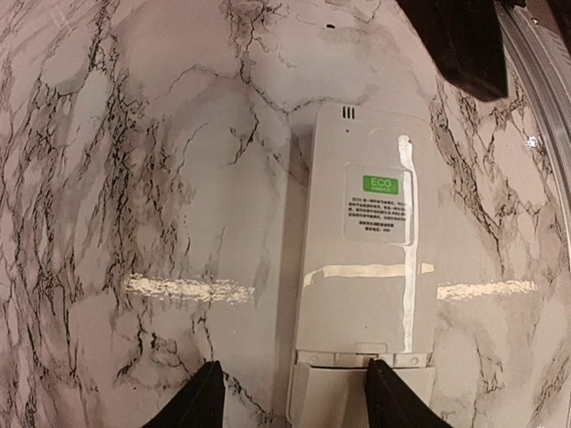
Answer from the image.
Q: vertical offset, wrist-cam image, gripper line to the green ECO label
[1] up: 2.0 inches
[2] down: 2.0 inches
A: [1]
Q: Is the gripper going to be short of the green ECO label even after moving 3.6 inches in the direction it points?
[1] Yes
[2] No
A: [2]
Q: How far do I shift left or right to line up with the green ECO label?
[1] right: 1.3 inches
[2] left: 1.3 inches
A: [1]
